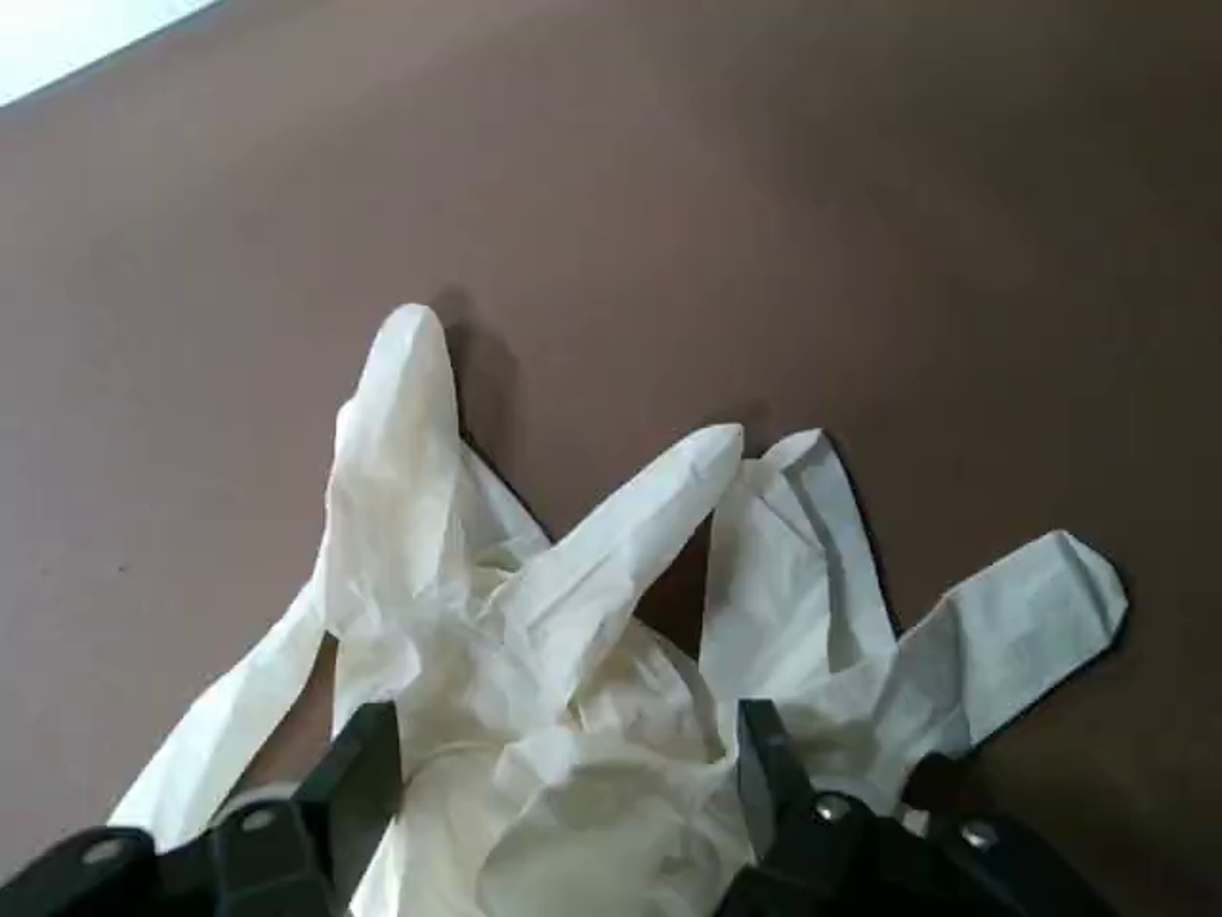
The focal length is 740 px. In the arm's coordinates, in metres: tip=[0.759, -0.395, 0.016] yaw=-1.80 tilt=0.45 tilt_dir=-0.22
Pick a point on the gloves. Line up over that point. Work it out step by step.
Gloves: pixel (573, 669)
Going straight down, the gripper lands at: (573, 720)
Offset right in the image ≈ 0.001 m
Offset up in the image ≈ 0.009 m
Image right, in the arm's axes = (cos(yaw), sin(yaw)) = (cos(-1.80), sin(-1.80)) = (-0.227, -0.974)
Image up, in the arm's axes = (-sin(yaw), cos(yaw)) = (0.974, -0.227)
Move = offset right × image right + offset up × image up = 0.001 × (-0.227, -0.974) + 0.009 × (0.974, -0.227) = (0.009, -0.003) m
Goal = tip + move = (0.759, -0.395) + (0.009, -0.003) = (0.768, -0.398) m
Length of the move = √(0.009² + (-0.003)²) = 0.009 m
Lined up to begin with (within 0.02 m)? 0.009 < 0.02, so yes
